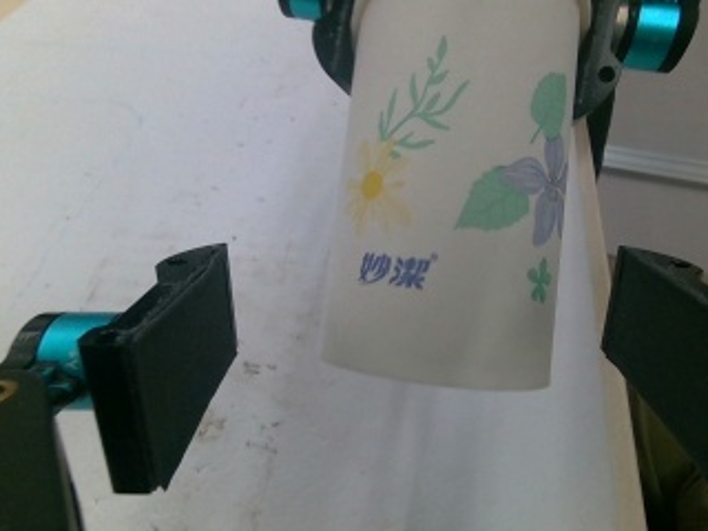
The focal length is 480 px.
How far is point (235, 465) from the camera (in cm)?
20.3
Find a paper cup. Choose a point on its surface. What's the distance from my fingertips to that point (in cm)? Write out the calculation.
Where the fingertips would meet: pixel (417, 296), depth ≈ 11.4 cm
Paper cup: pixel (443, 273), depth ≈ 8.5 cm
Ahead = object depth - fingertip depth = 8.5 - 11.4 = -2.9 cm
Right of the fingertips ≈ 0.2 cm
Down from the fingertips ≈ -0.6 cm
Straight-line distance = √(ahead² + right² + down²) = √((-2.9)² + 0.2² + (-0.6)²) = 3.0 cm
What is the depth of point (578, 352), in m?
0.232
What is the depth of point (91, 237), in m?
0.279
